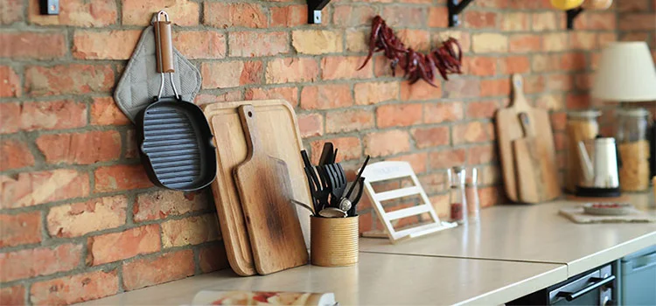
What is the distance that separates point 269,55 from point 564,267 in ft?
3.12

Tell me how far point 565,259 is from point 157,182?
3.51 feet

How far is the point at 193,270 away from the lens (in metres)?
2.24

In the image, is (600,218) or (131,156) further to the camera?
(600,218)

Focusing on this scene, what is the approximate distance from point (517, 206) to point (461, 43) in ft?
2.13

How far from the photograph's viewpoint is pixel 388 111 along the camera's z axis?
9.36ft

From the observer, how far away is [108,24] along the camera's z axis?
201 cm

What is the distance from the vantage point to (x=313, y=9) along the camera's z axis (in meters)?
2.52

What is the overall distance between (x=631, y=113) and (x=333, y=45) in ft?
5.00

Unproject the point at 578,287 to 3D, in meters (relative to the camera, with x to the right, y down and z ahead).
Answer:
(0.67, 0.36, 2.38)

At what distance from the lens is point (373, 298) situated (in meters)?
1.96

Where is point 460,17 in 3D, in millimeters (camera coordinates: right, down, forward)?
(467, -479, 3143)

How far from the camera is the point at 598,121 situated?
12.7ft

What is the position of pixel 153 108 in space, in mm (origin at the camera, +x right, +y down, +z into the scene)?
(-409, -104, 2092)

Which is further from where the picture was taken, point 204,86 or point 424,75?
point 424,75

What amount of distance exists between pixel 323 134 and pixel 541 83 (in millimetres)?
1310

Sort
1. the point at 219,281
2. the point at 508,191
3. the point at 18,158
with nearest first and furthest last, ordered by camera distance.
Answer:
the point at 18,158 → the point at 219,281 → the point at 508,191

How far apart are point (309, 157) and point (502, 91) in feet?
3.62

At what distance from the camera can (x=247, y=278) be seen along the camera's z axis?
221 cm

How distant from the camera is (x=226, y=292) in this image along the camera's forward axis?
6.44 feet

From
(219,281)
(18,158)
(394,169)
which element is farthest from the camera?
(394,169)

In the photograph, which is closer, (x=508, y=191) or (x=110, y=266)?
(x=110, y=266)

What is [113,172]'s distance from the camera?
2039 millimetres
